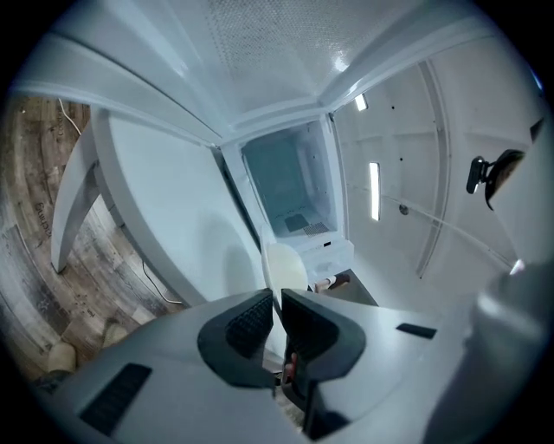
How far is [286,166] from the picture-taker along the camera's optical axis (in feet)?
1.595

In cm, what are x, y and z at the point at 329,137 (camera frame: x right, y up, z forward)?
(11.2, 17.9, 23.2)

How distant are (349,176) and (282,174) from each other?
4512 millimetres

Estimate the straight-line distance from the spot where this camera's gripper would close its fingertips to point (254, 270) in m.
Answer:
0.169

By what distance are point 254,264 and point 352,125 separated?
175.04 inches

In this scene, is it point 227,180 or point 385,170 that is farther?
point 385,170

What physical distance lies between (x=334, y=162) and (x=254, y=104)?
20.4 centimetres

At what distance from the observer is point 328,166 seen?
0.266 meters

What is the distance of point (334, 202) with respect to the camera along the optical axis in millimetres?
306

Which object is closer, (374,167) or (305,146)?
(305,146)

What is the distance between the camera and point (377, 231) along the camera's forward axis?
10.844 ft

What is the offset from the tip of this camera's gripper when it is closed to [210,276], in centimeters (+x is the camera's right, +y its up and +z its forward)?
(-7.2, 0.1, 0.6)

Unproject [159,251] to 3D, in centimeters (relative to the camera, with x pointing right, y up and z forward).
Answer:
(-7.9, -1.9, 7.1)

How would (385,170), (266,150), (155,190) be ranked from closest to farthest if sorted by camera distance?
(155,190) < (266,150) < (385,170)

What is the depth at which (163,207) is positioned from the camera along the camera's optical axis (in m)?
0.082

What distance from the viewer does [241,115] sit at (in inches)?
5.77

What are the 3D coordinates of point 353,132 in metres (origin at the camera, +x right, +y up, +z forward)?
(2.234, 2.606, 2.959)

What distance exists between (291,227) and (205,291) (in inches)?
14.33

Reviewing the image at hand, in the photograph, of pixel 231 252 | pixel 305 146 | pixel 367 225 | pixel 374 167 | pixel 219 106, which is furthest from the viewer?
pixel 367 225

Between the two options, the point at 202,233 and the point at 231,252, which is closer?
the point at 202,233

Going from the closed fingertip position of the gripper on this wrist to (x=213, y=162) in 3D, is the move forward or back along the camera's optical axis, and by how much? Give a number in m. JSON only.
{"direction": "forward", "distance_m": 0.115}

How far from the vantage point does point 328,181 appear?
0.294m

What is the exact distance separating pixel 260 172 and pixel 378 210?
2799 millimetres

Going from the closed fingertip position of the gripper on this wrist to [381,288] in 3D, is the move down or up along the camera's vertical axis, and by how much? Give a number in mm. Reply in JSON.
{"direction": "down", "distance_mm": 1318}

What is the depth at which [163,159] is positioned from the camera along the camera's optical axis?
9.0cm

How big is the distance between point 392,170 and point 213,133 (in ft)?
12.011

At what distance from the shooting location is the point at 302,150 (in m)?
0.416
